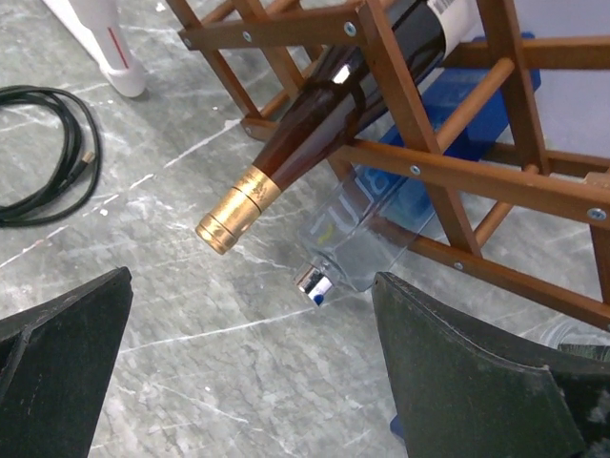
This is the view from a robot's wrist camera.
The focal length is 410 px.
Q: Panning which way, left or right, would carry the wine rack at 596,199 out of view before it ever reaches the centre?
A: left
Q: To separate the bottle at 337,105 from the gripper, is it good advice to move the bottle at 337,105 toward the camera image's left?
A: no
